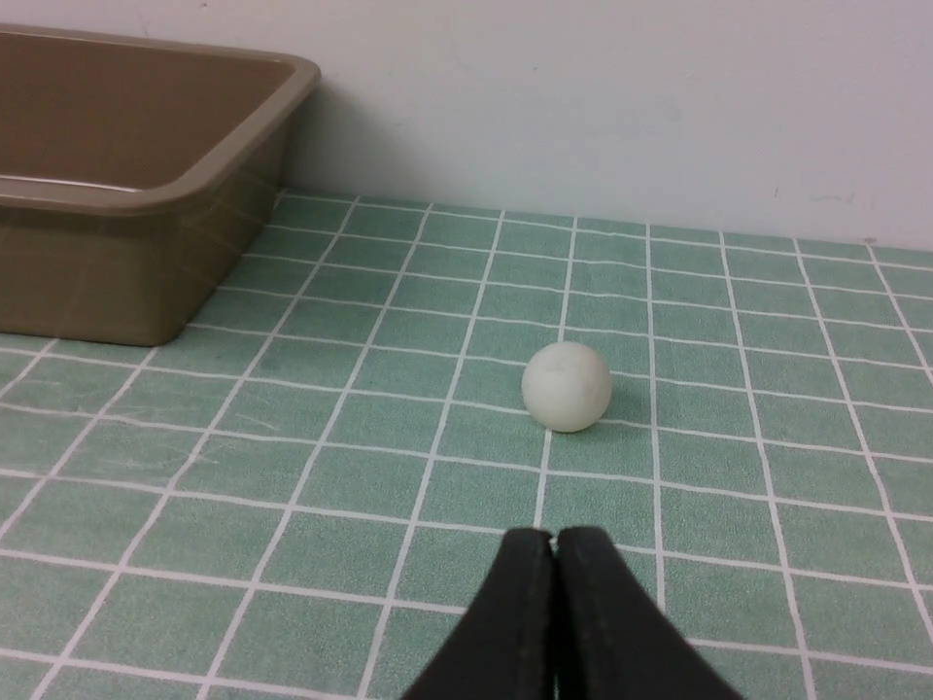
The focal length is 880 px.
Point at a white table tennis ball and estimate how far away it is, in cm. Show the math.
Location: (566, 382)
Edges: (521, 387), (611, 387)
Size in pixels = 611 − 521 = 90 px
Actual size ≈ 4.0 cm
Distance = focal length × actual size ÷ size in pixels = 880 × 4.0 ÷ 90 = 39.1 cm
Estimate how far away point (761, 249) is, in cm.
58.1
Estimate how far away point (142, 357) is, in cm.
42.5
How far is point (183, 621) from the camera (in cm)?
29.8
